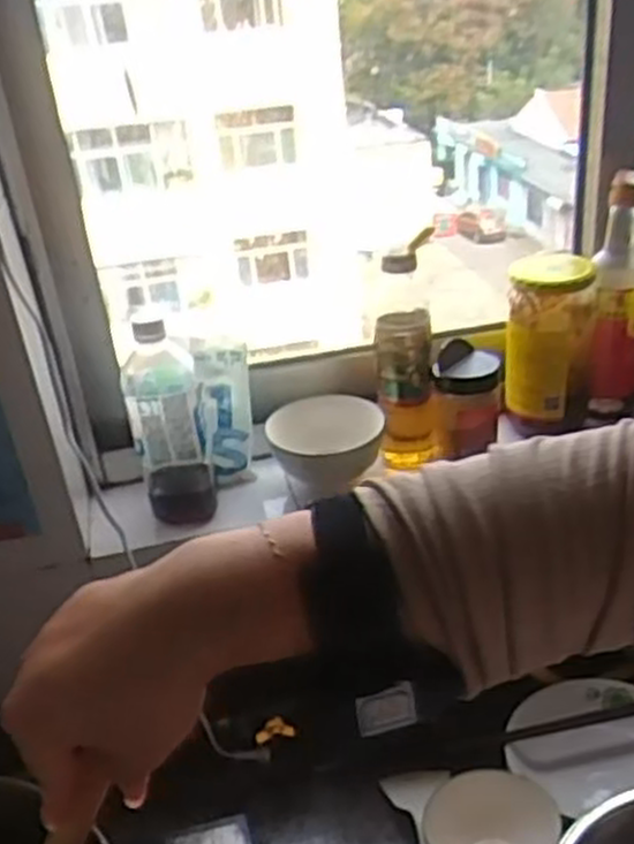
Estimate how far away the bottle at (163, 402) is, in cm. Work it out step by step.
Edge pixels: (145, 306), (185, 525)
True span ≈ 20.8 cm
Apparent span = √((185 - 145)² + (525 - 306)²) = 223 px
Focal length ≈ 910 px
Depth = focal length · true span / apparent span = 910 · 20.8 / 223 = 84.9 cm
